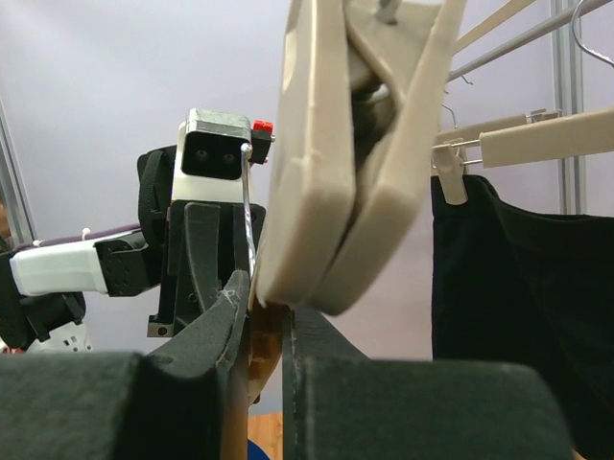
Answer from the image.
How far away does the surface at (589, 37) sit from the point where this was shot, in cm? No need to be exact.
70 cm

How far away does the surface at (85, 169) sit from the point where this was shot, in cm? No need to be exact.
73 cm

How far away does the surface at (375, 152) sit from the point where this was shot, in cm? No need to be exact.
8 cm

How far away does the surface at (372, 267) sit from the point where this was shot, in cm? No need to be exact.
8 cm

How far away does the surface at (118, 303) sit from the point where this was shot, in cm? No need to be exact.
79 cm

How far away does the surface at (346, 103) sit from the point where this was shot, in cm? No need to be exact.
8 cm

